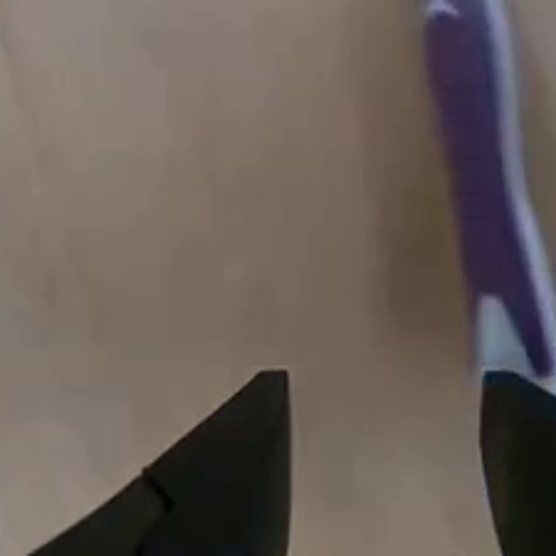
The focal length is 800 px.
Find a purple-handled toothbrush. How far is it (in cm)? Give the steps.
Pixel: (480, 179)
Opposite edges: (439, 126), (517, 112)
Size in the image = sqrt((517 - 439)^2 + (126 - 112)^2) = 79 px
Real size: about 1.0 cm
Depth = focal length * real size / size in the image = 800 * 1.0 / 79 = 10.1 cm
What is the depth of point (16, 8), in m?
0.11
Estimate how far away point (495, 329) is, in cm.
11.5
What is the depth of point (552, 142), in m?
0.11
